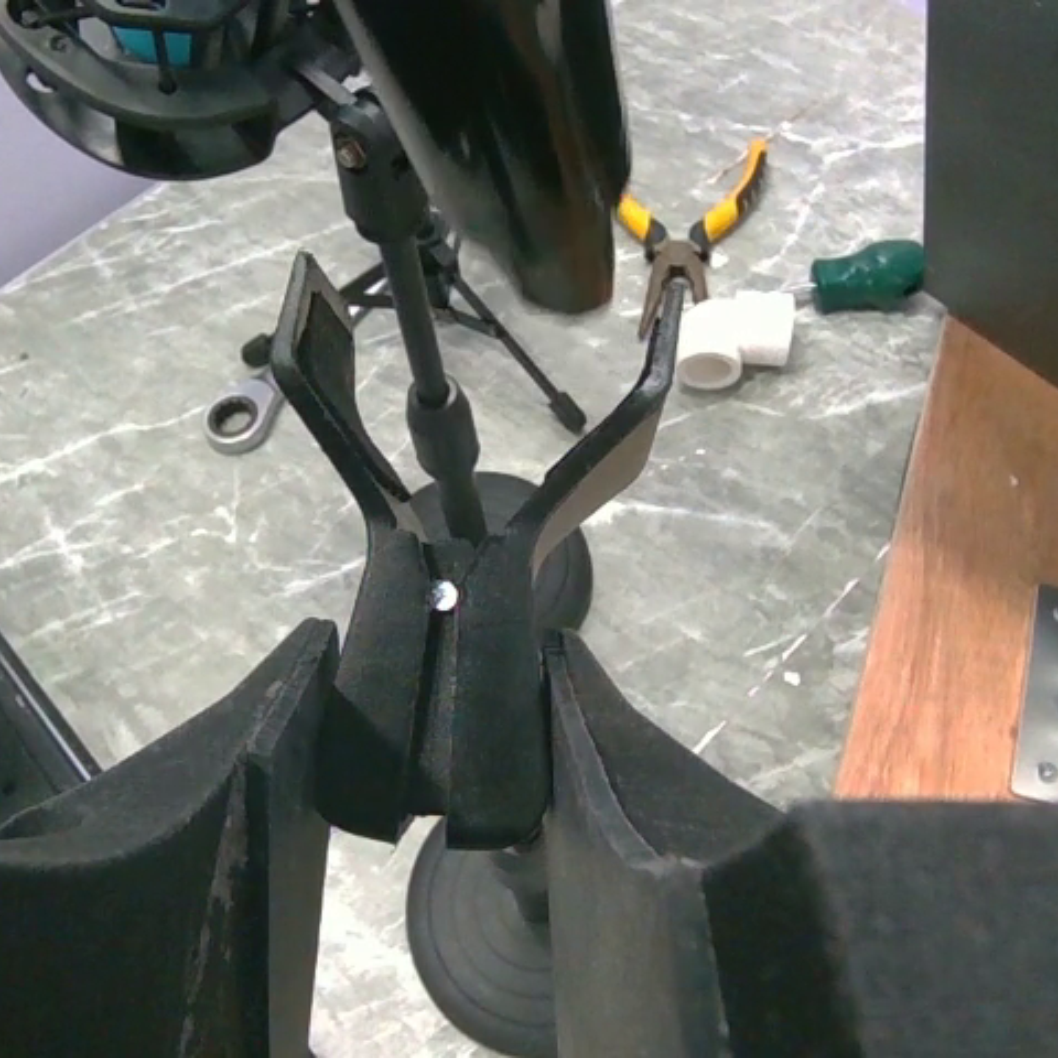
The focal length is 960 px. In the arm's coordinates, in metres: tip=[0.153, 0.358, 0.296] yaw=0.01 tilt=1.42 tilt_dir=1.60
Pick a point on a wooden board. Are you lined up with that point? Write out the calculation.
Wooden board: pixel (1041, 501)
Going straight down, the gripper lands at: (441, 644)
Error right in the image ≈ 0.238 m
Error up in the image ≈ 0.183 m
Image right, in the arm's axes = (cos(yaw), sin(yaw)) = (cos(0.01), sin(0.01)) = (1.000, 0.010)
Image up, in the arm's axes = (-sin(yaw), cos(yaw)) = (-0.010, 1.000)
Move = error right · image right + error up · image up = 0.238 · (1.000, 0.010) + 0.183 · (-0.010, 1.000) = (0.236, 0.185) m
Goal = tip + move = (0.153, 0.358) + (0.236, 0.185) = (0.389, 0.543) m
Length of the move = √(0.236² + 0.185²) = 0.300 m
Lined up (within 0.02 m)? 0.300 ≥ 0.02, so no
